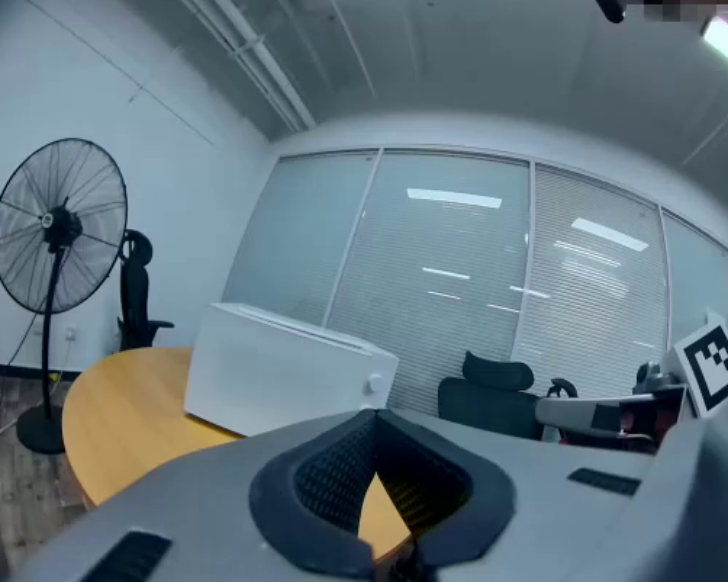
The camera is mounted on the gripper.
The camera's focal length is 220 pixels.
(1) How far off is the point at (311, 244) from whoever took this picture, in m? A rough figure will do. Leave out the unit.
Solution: 1.53
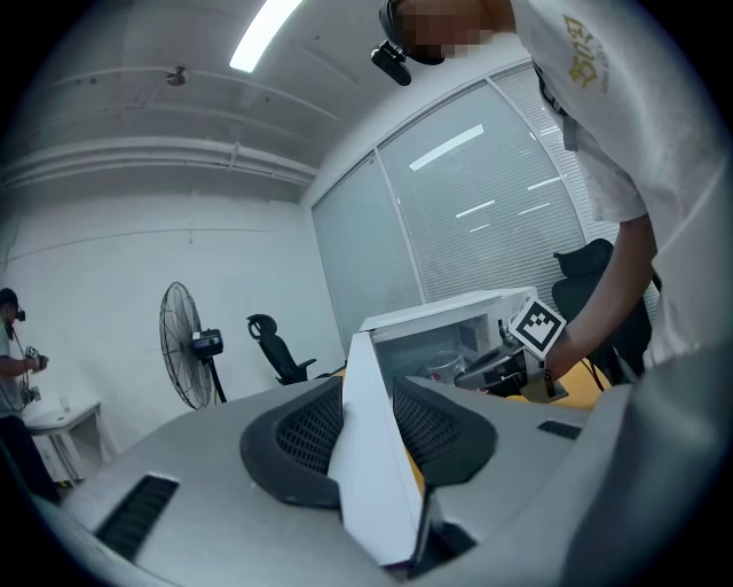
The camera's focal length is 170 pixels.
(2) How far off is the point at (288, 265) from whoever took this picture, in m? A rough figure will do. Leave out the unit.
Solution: 1.82
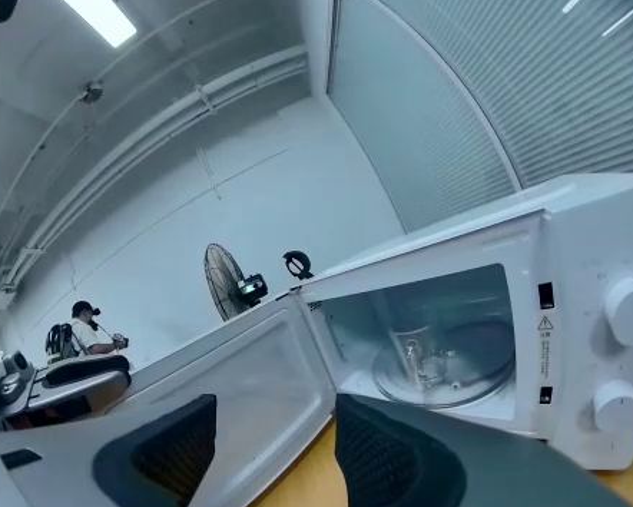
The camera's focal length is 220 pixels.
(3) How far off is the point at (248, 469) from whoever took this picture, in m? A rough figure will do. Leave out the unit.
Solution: 0.20
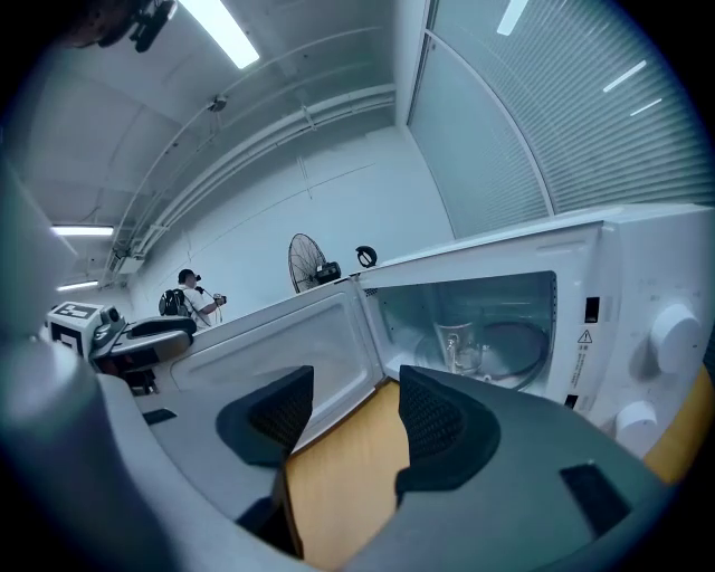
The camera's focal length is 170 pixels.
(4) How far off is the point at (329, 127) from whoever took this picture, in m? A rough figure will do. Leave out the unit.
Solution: 1.76
